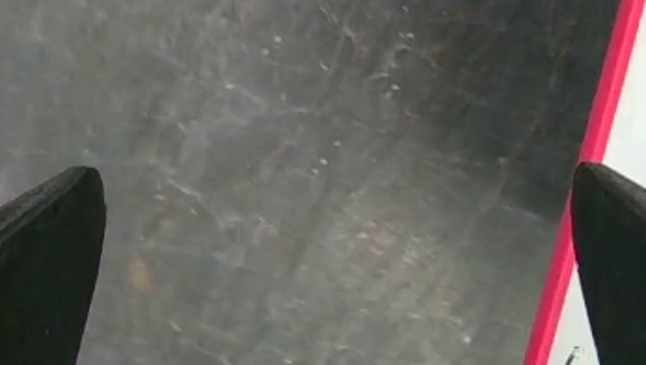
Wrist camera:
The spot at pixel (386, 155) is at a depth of 47 cm.
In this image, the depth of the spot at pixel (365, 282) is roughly 49 cm.
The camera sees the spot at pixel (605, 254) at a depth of 13 cm.
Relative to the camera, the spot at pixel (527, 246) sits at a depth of 47 cm.
